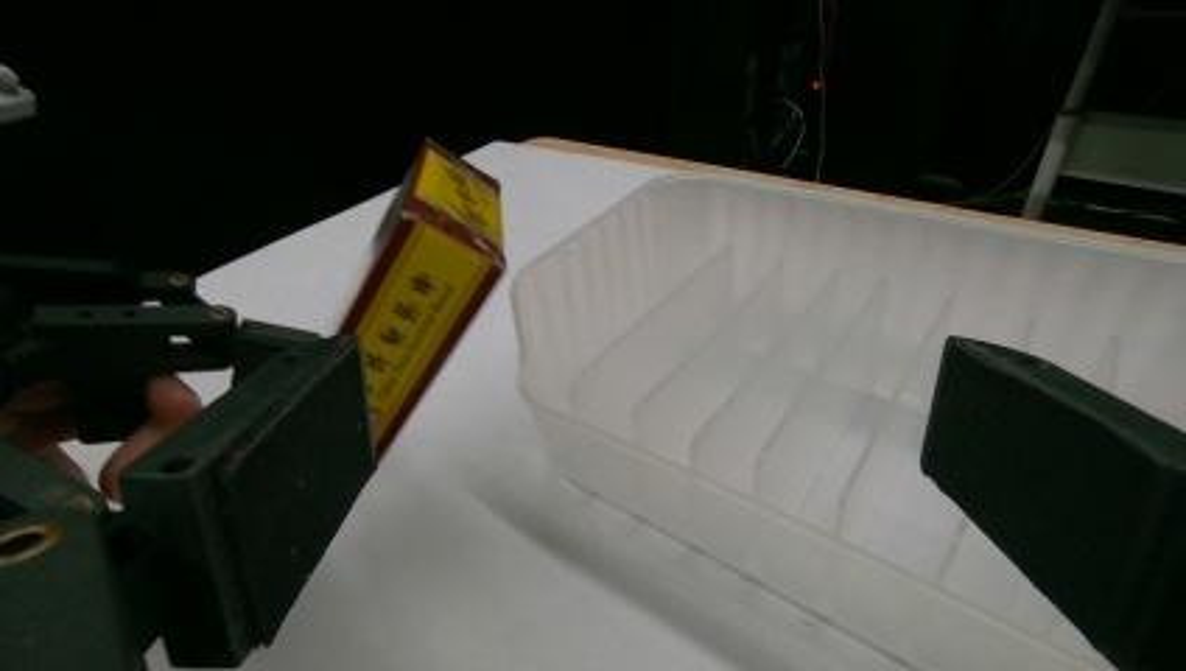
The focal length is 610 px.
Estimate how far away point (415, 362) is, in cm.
12.9
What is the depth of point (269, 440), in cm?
6.6
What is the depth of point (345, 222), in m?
0.533
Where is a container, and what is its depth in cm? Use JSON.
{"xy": [739, 314], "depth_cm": 25.7}
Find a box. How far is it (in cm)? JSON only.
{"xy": [437, 264], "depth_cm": 11.9}
